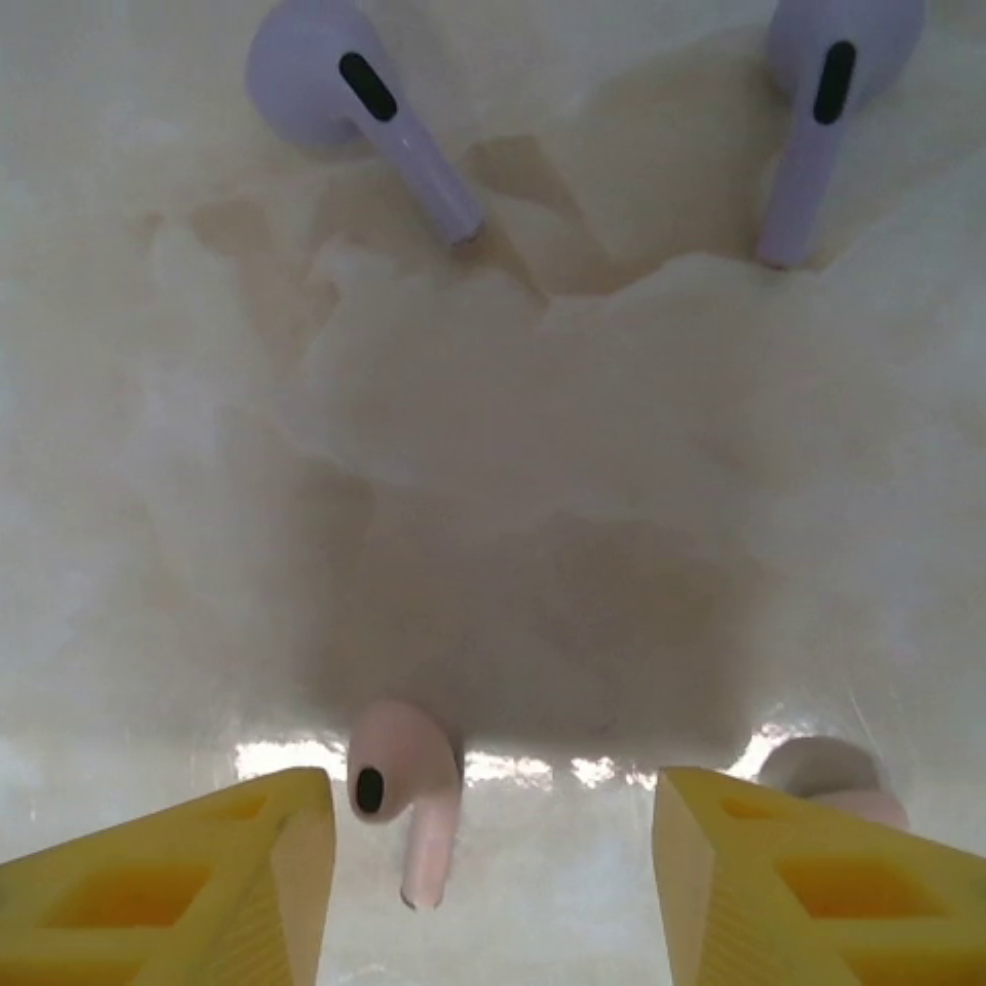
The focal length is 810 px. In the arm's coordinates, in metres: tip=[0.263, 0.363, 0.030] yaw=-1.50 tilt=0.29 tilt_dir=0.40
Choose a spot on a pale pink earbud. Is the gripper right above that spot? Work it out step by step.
Pale pink earbud: at (403, 765)
Spot straight below the gripper: (507, 727)
Gap right in the picture ~ -0.013 m
Gap up in the picture ~ -0.001 m
Picture right, in the arm's axes = (cos(yaw), sin(yaw)) = (cos(-1.50), sin(-1.50)) = (0.071, -0.997)
Picture up, in the arm's axes = (-sin(yaw), cos(yaw)) = (0.997, 0.071)
Move = gap right * picture right + gap up * picture up = -0.013 * (0.071, -0.997) + (-0.001) * (0.997, 0.071) = (-0.002, 0.013) m
New position = tip + move = (0.263, 0.363) + (-0.002, 0.013) = (0.261, 0.376) m
Distance to move = sqrt((-0.002)**2 + 0.013**2) = 0.013 m
Lined up (within 0.02 m)? 0.013 < 0.02, so yes
